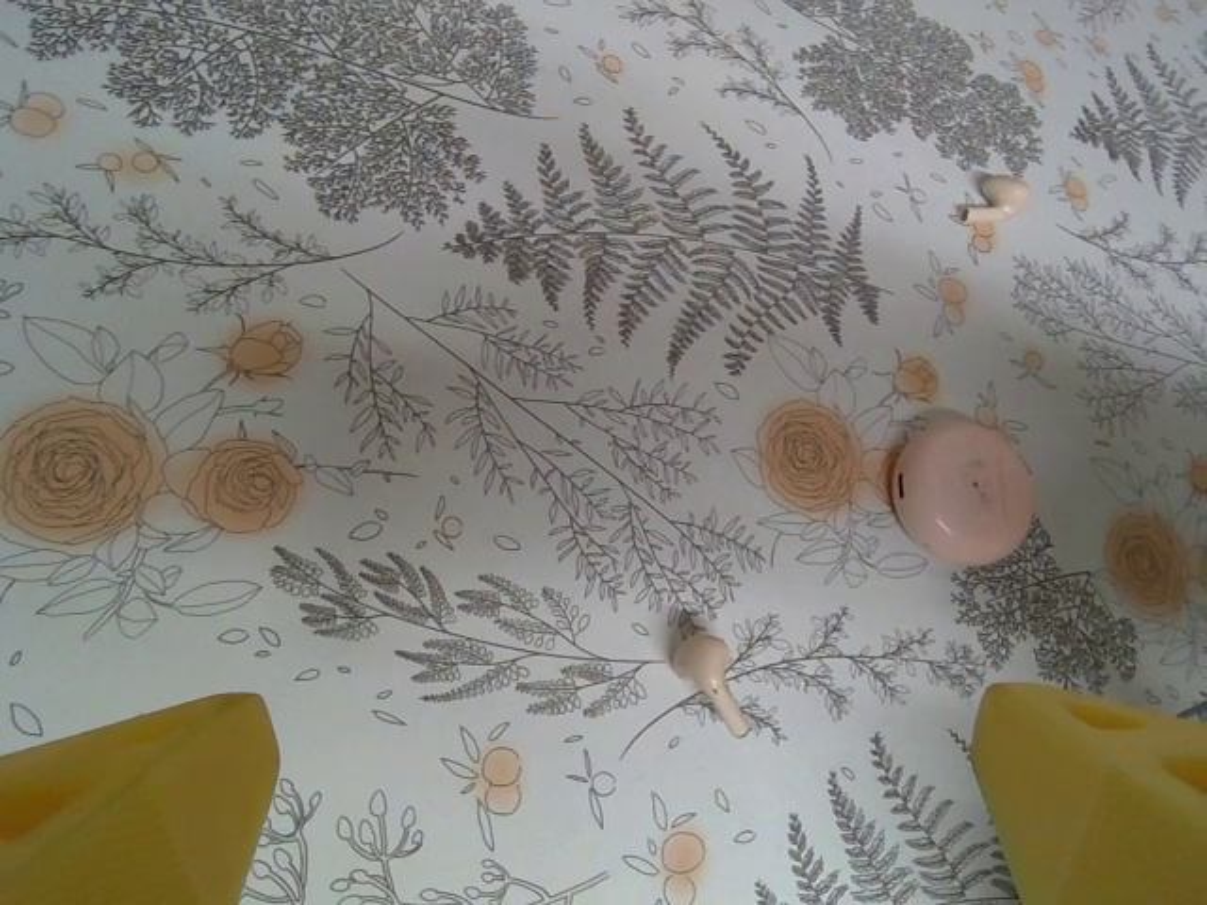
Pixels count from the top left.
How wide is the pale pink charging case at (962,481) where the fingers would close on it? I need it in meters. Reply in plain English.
The real-world width of the pale pink charging case at (962,481) is close to 0.049 meters.
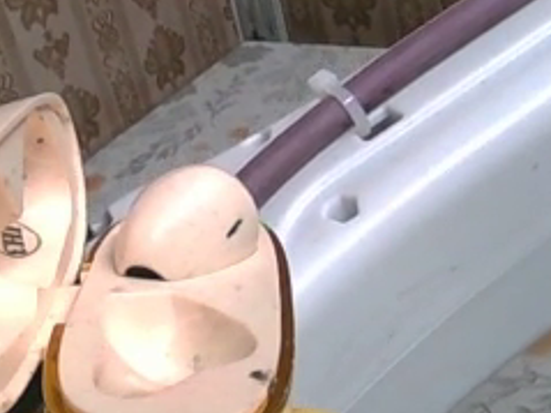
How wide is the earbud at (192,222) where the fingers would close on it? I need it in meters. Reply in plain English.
The real-world width of the earbud at (192,222) is close to 0.015 meters.
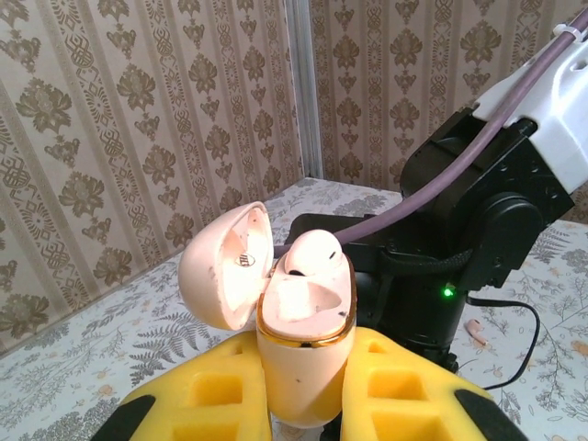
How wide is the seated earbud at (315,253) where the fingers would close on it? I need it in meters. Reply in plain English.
The real-world width of the seated earbud at (315,253) is close to 0.016 meters.
